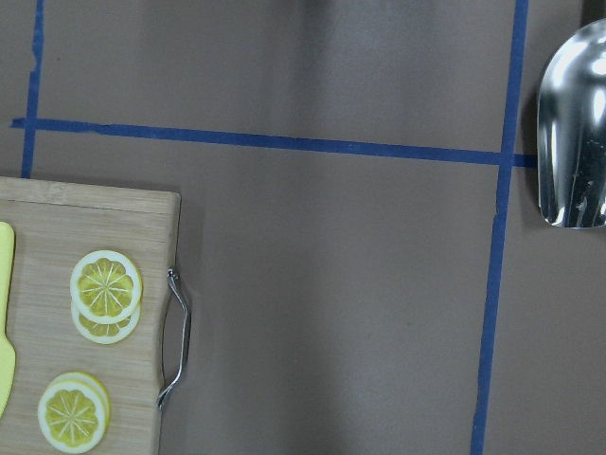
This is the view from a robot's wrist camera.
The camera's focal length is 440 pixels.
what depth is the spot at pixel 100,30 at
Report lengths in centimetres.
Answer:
37.5 cm
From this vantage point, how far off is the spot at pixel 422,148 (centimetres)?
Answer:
35.4 cm
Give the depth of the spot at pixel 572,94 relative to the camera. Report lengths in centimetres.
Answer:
32.0 cm
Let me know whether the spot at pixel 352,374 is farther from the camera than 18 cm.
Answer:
Yes
